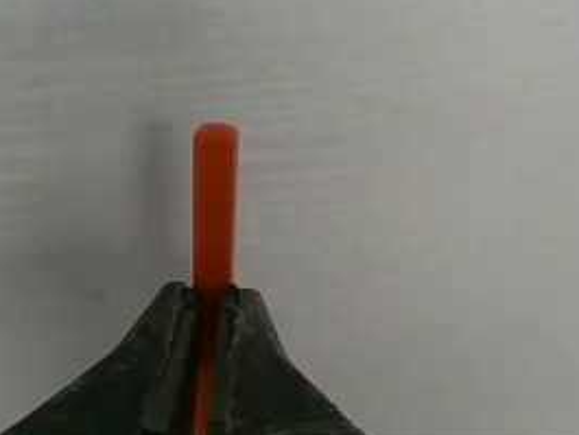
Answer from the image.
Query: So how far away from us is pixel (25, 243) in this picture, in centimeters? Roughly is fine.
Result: 17 centimeters.
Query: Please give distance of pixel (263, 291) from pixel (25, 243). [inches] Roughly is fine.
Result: 2 inches.
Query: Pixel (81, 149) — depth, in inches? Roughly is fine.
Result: 7 inches.
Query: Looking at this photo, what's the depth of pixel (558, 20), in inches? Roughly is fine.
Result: 7 inches.
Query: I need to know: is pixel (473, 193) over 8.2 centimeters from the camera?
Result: Yep.
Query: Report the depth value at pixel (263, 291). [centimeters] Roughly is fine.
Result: 19 centimeters.
